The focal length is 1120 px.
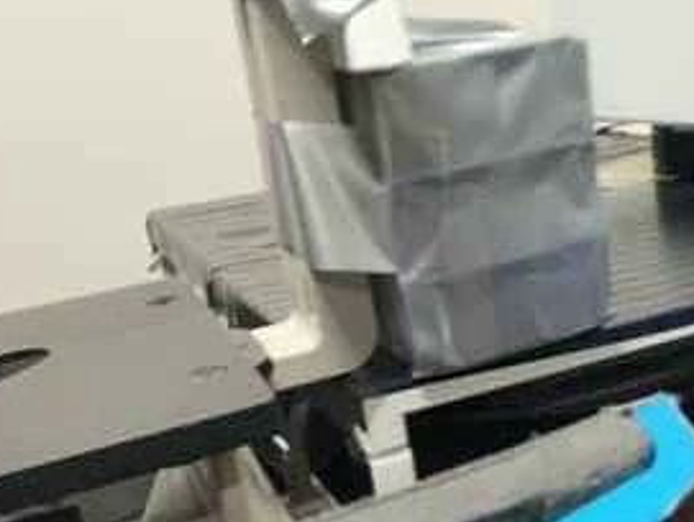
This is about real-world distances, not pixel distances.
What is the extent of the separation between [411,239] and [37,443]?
131 millimetres

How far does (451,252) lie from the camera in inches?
15.13

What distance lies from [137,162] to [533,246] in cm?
67.1

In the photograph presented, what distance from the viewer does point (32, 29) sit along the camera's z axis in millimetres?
981

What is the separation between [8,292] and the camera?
1014mm

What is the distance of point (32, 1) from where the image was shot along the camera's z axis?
0.98 m

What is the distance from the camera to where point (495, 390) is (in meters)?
0.40

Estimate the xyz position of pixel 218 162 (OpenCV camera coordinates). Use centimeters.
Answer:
(-11.0, -8.7, 102.5)

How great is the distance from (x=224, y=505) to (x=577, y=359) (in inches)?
5.29

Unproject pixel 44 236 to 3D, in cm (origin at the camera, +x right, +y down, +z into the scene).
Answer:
(-25.0, -2.0, 101.0)

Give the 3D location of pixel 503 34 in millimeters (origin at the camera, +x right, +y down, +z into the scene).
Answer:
(56, -81, 398)

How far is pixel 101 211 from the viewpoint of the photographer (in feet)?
3.33

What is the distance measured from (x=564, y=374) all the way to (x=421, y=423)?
0.192ft

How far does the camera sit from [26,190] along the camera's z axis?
3.287ft

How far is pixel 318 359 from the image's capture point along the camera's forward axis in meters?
0.40

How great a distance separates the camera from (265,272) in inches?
23.53
